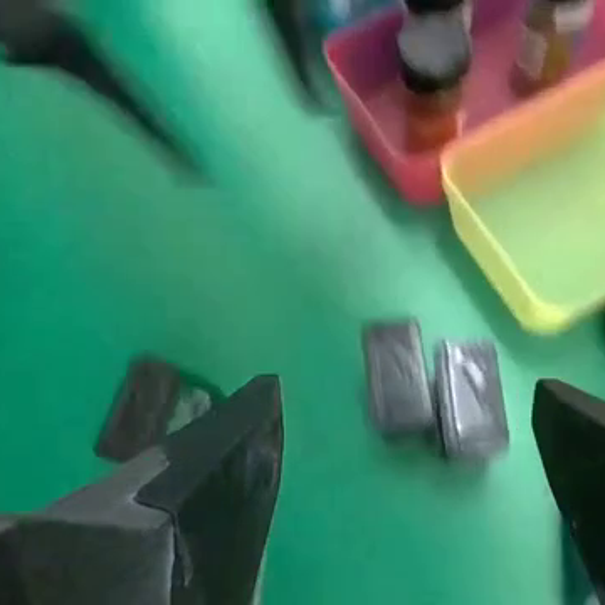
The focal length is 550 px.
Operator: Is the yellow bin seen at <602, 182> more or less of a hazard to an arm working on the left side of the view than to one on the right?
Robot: less
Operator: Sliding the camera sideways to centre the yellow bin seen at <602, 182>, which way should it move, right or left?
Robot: right
